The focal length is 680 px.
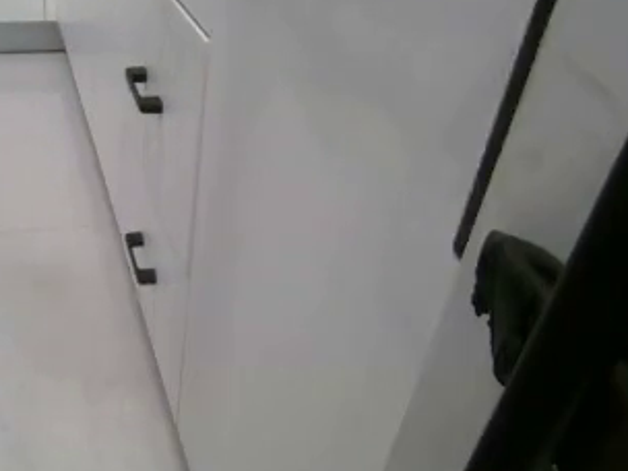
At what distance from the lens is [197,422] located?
2.022 ft

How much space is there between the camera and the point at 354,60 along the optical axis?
0.915 feet

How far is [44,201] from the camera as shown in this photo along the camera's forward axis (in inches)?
48.20

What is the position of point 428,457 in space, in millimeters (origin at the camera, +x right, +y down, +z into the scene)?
(37, 75, 235)

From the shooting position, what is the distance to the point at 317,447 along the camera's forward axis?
33.8cm

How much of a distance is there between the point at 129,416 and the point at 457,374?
71.1cm

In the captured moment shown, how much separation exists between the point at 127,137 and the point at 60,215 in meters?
0.36

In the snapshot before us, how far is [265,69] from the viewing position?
0.38 metres

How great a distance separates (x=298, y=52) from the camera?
0.33m

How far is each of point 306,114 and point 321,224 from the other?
2.09 inches

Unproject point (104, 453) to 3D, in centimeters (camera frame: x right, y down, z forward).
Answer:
(-25.9, 27.1, 78.9)

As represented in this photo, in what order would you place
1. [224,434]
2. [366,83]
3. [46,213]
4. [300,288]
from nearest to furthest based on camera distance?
[366,83] < [300,288] < [224,434] < [46,213]

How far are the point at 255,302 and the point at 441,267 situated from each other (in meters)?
0.21

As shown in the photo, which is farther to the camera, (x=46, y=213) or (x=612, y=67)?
(x=46, y=213)

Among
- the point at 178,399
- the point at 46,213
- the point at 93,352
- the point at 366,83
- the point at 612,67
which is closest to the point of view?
the point at 612,67

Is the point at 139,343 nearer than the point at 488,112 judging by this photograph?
No

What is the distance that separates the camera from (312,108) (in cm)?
31.9

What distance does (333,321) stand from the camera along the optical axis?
31.1 centimetres

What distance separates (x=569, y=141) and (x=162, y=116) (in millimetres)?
564

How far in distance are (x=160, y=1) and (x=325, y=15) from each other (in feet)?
1.38

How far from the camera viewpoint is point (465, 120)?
0.21 m

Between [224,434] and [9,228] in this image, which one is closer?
[224,434]

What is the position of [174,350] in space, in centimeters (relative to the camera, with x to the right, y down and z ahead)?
(-15.1, 12.3, 70.4)
